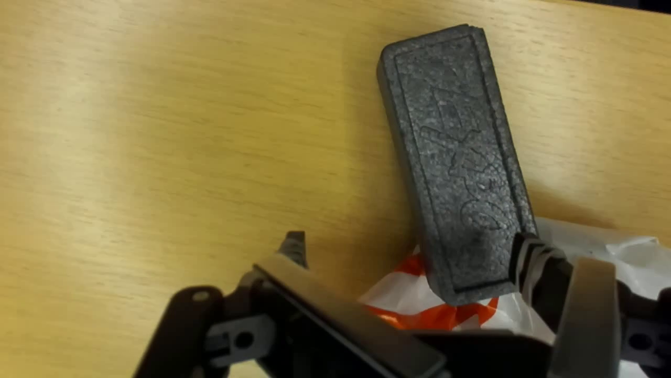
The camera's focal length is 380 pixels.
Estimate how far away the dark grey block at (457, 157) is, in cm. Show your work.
Physical span: about 12.2 cm
Opposite edges: (427, 34), (493, 297)
Apparent span = sqrt((493 - 427)^2 + (297 - 34)^2) = 271 px
Depth = focal length * physical span / apparent span = 380 * 12.2 / 271 = 17.1 cm
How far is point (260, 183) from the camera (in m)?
0.226
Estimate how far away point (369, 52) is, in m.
0.206
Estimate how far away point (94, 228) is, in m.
0.233
